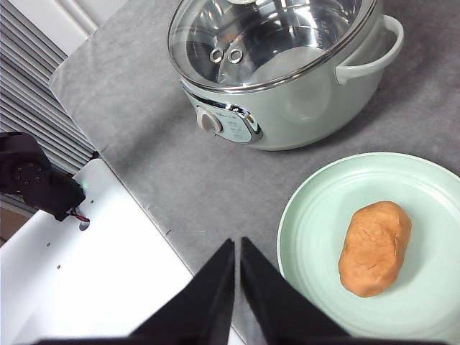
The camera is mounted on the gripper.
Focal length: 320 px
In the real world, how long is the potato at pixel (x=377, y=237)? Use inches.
3.5 in or so.
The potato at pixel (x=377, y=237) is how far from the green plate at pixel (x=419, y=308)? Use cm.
Best guess: 7.7 cm.
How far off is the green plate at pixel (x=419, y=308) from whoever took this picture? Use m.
The green plate at pixel (x=419, y=308) sits about 0.294 m away.
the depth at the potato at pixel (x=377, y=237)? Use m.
Around 0.289 m.
